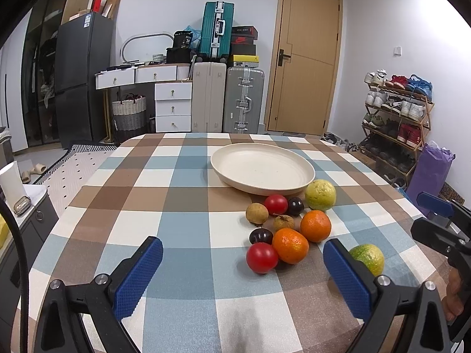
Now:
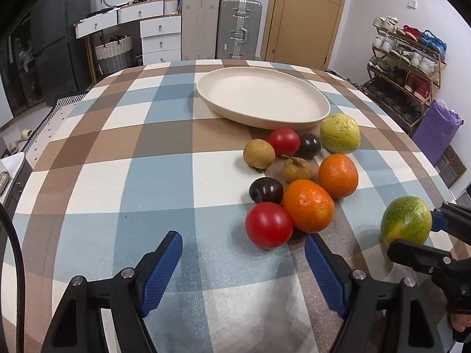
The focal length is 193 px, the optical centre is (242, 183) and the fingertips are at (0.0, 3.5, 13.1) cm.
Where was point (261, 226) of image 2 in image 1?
[256, 257]
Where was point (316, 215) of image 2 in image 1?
[293, 249]
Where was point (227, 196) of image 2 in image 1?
[234, 242]
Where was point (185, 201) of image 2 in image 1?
[203, 243]
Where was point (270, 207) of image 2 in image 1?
[262, 245]
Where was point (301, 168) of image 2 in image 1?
[286, 222]
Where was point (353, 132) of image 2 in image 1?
[328, 192]
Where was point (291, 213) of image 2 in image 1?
[277, 249]
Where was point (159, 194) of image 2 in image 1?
[185, 238]
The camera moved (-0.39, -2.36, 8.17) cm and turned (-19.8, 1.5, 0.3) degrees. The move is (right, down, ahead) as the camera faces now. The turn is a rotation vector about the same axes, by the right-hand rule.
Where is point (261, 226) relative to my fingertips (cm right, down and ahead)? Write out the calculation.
Match in image 1: (256, 257)
Lens distortion: too large to triangulate
Estimated depth ≈ 13.3 cm
Right of the camera ≈ 1.4 cm
Down from the camera ≈ 3.1 cm
Offset = (right, down, depth) − fingertips = (1.4, 3.1, 13.3) − (0.0, 3.5, 13.1) = (1.4, -0.4, 0.2) cm
Between the fingers? yes
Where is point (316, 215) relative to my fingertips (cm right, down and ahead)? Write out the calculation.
Match in image 1: (293, 249)
Lens distortion: too large to triangulate
Estimated depth ≈ 14.4 cm
Right of the camera ≈ 5.9 cm
Down from the camera ≈ 2.6 cm
Offset = (right, down, depth) − fingertips = (5.9, 2.6, 14.4) − (0.0, 3.5, 13.1) = (5.9, -0.9, 1.3) cm
Between the fingers? no
